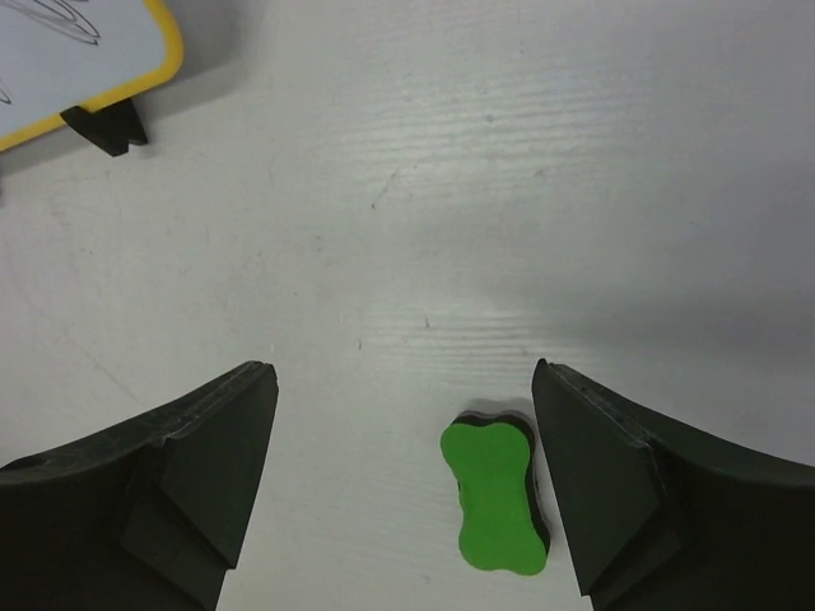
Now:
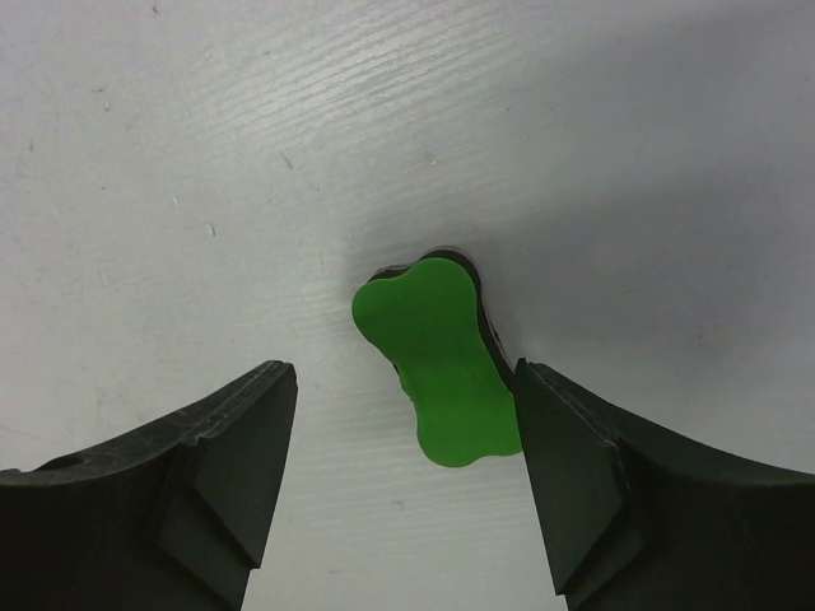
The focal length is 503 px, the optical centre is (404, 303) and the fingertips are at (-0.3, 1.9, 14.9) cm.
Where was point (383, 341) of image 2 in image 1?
[456, 465]
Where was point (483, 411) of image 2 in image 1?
[511, 537]
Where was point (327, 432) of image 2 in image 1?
[391, 507]
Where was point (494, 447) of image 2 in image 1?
[511, 565]
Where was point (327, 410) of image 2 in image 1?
[396, 491]
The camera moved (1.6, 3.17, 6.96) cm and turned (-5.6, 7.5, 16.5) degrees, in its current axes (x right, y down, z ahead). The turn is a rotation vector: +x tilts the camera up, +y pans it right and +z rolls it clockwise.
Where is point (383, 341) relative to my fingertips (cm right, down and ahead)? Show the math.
Same point in image 1: (456, 465)
Lens distortion: small
Corrected for the turn = (456, 465) rotated by (5.6, -7.5, -16.5) degrees = (426, 400)
Shift in y = 400 - 341 = 59 px
Pixels from centre = 400 - 303 = 97 px
Depth = (focal length * move down - pixels from centre * move ahead) / shift = (503 * 3.17 - 97 * 6.96) / 59 = (1594.51 - 675.12) / 59 = 919.39 / 59 = 15.6 cm
Right of the camera = (x - centre x) * depth / focal length = (383 - 404) * 15.6 / 503 = -0.7 cm
Down from the camera = (y - centre y) * depth / focal length = (341 - 303) * 15.6 / 503 = 1.2 cm
From the fingertips = (right, down, depth) - fingertips = (-0.7, 1.2, 15.6) - (-0.3, 1.9, 14.9) = (-0.4, -0.7, 0.7) cm
If I closed now, would that point be between the fingertips? maybe
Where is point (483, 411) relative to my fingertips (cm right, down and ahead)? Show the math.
Same point in image 1: (511, 537)
Lens distortion: small
Corrected for the turn = (511, 537) rotated by (5.6, -7.5, -16.5) degrees = (493, 447)
Shift in y = 447 - 411 = 36 px
Pixels from centre = 447 - 303 = 144 px
Depth = (focal length * move down - pixels from centre * move ahead) / shift = (503 * 3.17 - 144 * 6.96) / 36 = (1594.51 - 1002.24) / 36 = 592.27 / 36 = 16.5 cm
Right of the camera = (x - centre x) * depth / focal length = (483 - 404) * 16.5 / 503 = 2.6 cm
Down from the camera = (y - centre y) * depth / focal length = (411 - 303) * 16.5 / 503 = 3.5 cm
From the fingertips = (right, down, depth) - fingertips = (2.6, 3.5, 16.5) - (-0.3, 1.9, 14.9) = (2.9, 1.6, 1.6) cm
If I closed now, would that point be between the fingertips? no
